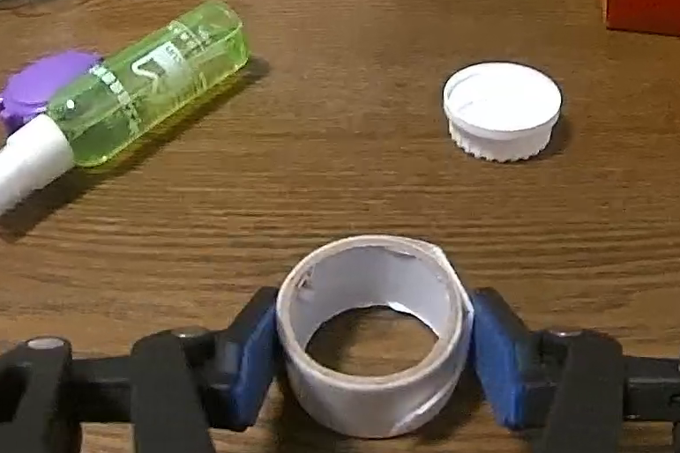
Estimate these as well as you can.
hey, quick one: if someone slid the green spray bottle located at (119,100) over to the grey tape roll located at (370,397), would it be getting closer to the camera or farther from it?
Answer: closer
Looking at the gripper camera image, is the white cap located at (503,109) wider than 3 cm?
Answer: yep
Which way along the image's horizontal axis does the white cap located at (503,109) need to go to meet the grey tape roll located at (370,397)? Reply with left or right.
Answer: left
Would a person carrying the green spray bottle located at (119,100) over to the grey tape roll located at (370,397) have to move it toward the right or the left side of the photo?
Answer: right
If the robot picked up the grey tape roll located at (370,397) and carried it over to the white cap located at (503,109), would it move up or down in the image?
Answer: up
